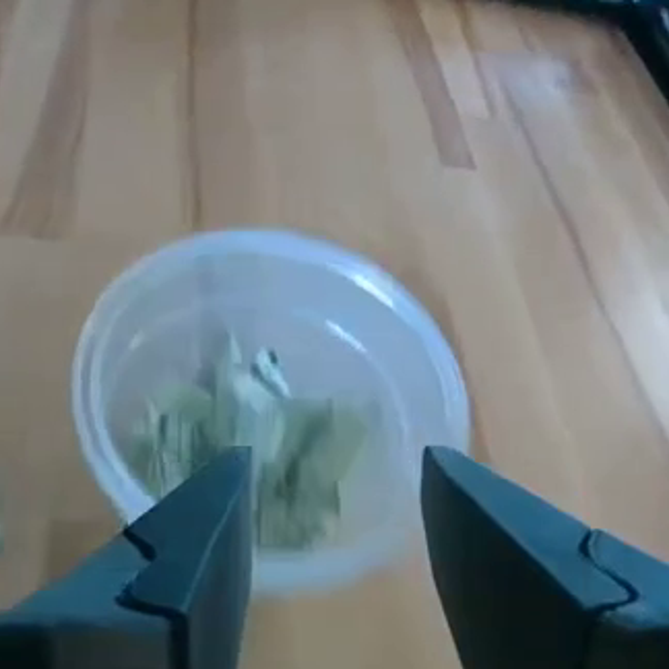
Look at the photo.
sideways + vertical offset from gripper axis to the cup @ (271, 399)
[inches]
left by 0.7 inches; down by 1.2 inches

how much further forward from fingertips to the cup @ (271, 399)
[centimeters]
10.8 centimeters

